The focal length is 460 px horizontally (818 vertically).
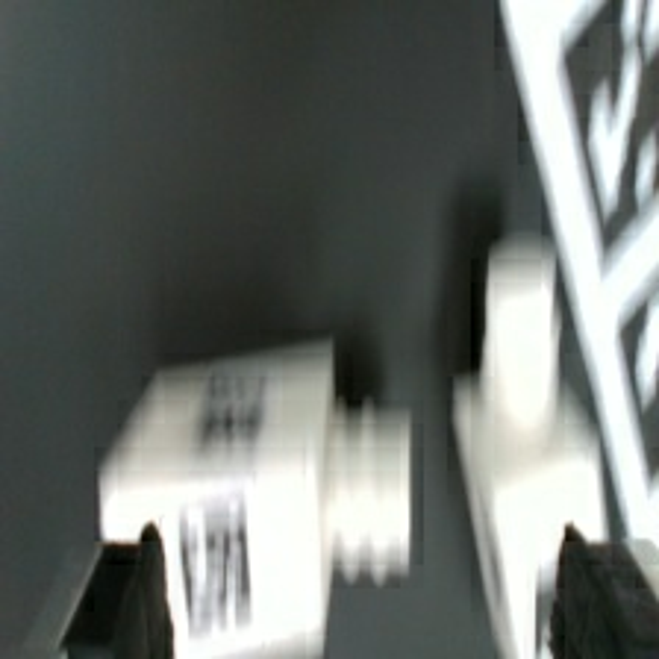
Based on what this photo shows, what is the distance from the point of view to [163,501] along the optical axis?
0.134 m

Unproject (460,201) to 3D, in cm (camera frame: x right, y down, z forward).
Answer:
(4.5, -2.5, 16.5)

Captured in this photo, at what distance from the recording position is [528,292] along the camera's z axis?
0.483ft

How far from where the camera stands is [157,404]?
160 millimetres

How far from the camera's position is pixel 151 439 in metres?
0.148

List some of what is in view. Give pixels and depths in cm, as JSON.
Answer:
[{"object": "black table", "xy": [207, 177], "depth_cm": 15.6}, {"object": "chunky white plastic block leg", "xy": [251, 472], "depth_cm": 13.5}]

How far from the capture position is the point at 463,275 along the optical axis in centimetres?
17.1

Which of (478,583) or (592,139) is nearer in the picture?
(592,139)

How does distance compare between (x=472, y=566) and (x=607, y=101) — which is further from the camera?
(x=472, y=566)

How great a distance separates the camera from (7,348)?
0.160 m

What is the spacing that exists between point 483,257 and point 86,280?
0.457 feet

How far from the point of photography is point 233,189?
15.8 cm

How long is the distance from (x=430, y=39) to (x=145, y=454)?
11.8 centimetres

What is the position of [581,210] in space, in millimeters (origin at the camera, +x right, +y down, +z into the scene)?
(89, -23, 169)

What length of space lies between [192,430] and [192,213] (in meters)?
0.041

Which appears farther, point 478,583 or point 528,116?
point 478,583

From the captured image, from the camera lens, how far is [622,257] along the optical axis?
0.174 meters

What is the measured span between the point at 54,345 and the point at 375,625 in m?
0.137
